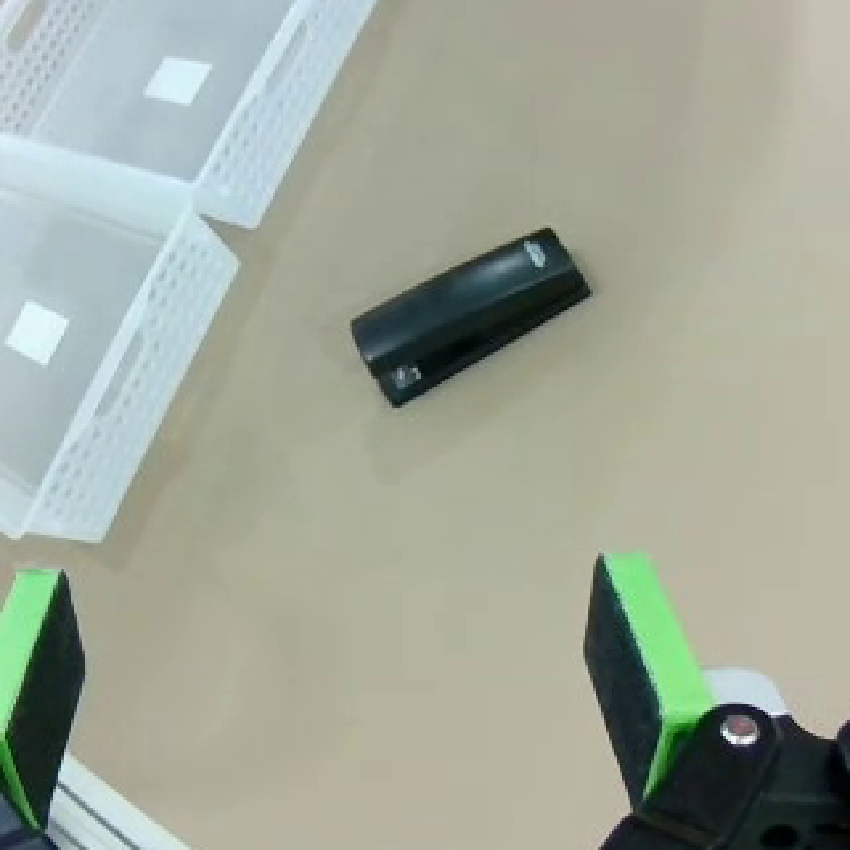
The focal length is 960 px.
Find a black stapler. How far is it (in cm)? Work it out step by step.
Location: (456, 319)
Edges: (368, 367), (568, 252)
Size in pixels = √((568 - 368)² + (367 - 252)²) = 231 px
Actual size ≈ 11.2 cm
Depth = focal length × actual size / size in pixels = 960 × 11.2 / 231 = 46.5 cm
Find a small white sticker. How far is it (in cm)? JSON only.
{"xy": [178, 80], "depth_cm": 68.1}
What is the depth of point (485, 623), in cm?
43.4
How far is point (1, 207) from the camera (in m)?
0.718
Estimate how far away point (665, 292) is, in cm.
45.4
